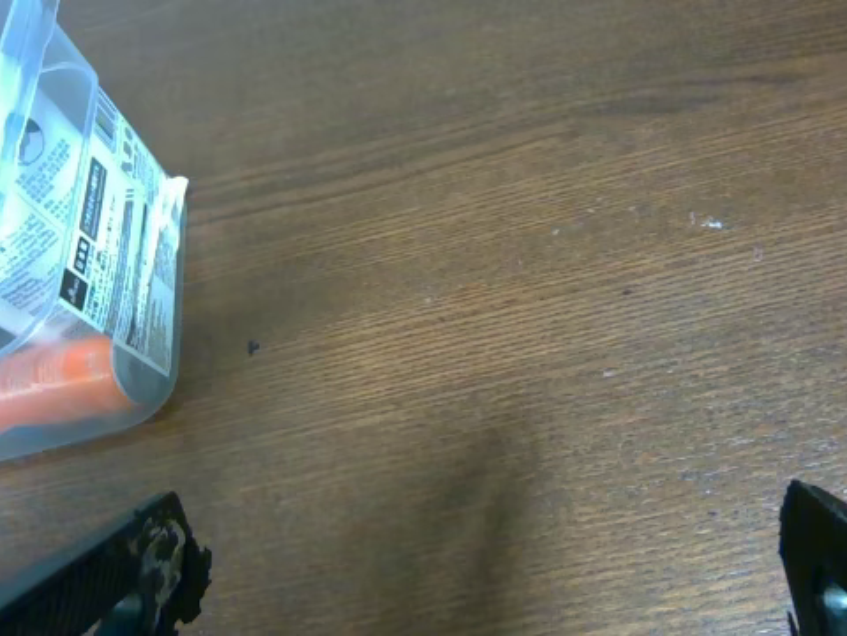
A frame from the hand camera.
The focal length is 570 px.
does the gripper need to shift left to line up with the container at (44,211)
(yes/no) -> Yes.
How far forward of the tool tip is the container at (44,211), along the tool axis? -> 7.8 centimeters.
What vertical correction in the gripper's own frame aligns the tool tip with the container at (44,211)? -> Up 3.3 centimeters.
